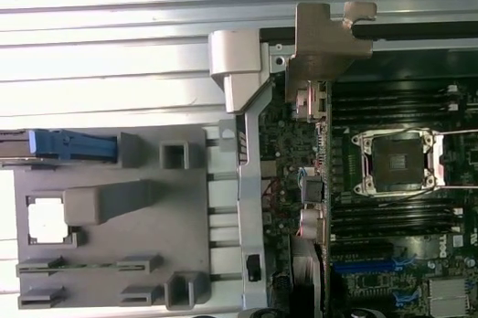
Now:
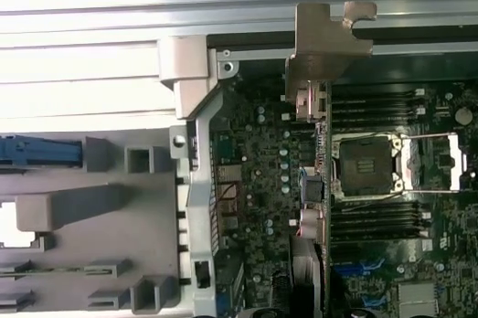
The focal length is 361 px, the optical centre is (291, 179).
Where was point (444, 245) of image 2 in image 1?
[475, 241]
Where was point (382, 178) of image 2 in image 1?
[414, 174]
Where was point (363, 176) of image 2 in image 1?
[395, 172]
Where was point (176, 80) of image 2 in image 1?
[228, 74]
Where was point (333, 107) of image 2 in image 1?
[365, 103]
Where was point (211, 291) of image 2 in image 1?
[262, 284]
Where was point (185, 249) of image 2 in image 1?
[218, 244]
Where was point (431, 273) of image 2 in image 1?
[462, 269]
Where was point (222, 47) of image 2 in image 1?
[274, 41]
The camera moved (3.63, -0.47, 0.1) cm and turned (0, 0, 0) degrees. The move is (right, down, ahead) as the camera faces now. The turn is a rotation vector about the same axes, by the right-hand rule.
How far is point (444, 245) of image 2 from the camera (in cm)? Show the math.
In image 1: (475, 241)
Lens distortion: small
Without the rotation = (475, 241) rotated by (0, 0, 0) degrees = (475, 241)
Disparity in x = 475 − 444 = 31 px
Pixels from centre = 475 − 291 = 184 px
Depth = (focal length × move right − pixels from centre × move ahead) ÷ disparity = (361 × 3.63 − 184 × 0.1) ÷ 31 = (1310.43 − 18.4) ÷ 31 = 1292.03 ÷ 31 = 41.7 cm
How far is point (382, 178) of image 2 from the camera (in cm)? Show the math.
In image 1: (414, 174)
Lens distortion: small
Without the rotation = (414, 174) rotated by (0, 0, 0) degrees = (414, 174)
Disparity in x = 414 − 382 = 32 px
Pixels from centre = 414 − 291 = 123 px
Depth = (focal length × move right − pixels from centre × move ahead) ÷ disparity = (361 × 3.63 − 123 × 0.1) ÷ 32 = (1310.43 − 12.3) ÷ 32 = 1298.13 ÷ 32 = 40.6 cm
